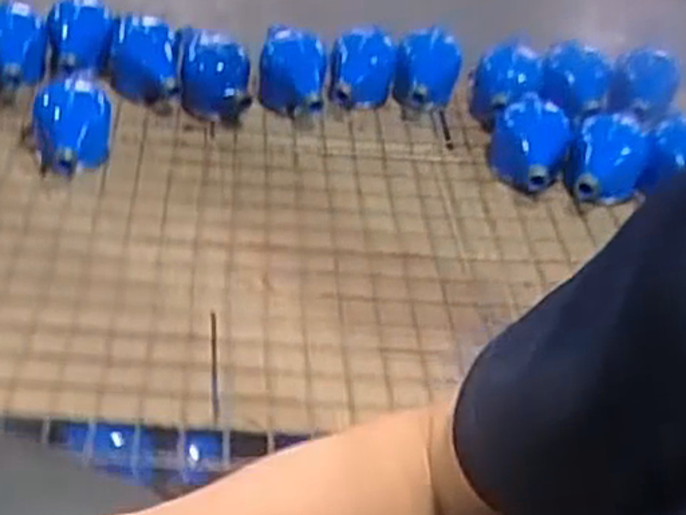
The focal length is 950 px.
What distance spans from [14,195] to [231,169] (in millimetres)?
231

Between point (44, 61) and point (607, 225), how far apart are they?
656 millimetres

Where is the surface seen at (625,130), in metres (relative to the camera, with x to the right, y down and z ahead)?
(0.298, -0.135, 1.037)

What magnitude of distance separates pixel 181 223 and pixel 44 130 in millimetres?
179

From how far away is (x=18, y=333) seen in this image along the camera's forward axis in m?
0.812

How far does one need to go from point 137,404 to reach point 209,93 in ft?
1.346

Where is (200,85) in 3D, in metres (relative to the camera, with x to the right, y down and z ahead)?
(-0.159, -0.192, 1.049)

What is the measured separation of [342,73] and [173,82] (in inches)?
7.56

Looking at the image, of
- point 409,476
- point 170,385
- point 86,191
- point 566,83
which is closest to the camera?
point 409,476

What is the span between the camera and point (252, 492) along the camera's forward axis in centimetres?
38.0

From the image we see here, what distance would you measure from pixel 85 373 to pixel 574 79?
2.101 ft

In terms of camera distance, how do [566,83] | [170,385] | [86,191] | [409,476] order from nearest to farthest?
1. [409,476]
2. [170,385]
3. [86,191]
4. [566,83]

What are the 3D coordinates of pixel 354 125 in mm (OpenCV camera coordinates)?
(13, -152, 1099)

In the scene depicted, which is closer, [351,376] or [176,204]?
[351,376]

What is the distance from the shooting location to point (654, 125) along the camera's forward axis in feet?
3.412

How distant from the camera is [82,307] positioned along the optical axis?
0.848 meters

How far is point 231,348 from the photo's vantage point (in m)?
0.831

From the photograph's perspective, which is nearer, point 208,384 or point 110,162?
point 208,384

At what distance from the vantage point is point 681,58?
2.094m

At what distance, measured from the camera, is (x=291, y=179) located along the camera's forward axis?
40.57 inches

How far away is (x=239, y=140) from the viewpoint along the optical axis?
1.060 meters

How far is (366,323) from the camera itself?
888 millimetres

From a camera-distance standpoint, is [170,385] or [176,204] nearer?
[170,385]
